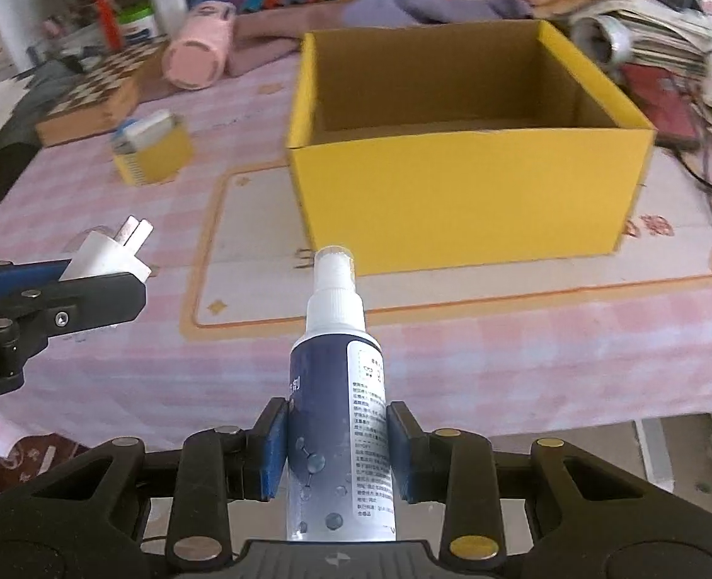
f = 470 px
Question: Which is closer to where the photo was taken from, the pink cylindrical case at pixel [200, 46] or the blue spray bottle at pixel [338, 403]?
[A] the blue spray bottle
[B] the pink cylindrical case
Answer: A

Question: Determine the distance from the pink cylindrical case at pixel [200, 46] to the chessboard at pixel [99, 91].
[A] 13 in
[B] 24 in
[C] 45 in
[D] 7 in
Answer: D

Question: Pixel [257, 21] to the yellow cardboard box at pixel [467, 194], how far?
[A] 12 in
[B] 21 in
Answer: B

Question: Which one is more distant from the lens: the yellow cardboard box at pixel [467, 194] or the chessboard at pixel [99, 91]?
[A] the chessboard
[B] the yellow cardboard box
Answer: A

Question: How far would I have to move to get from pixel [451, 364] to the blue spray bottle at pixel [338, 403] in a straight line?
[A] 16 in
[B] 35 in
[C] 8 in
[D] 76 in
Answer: C

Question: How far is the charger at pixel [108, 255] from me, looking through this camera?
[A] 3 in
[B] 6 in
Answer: B

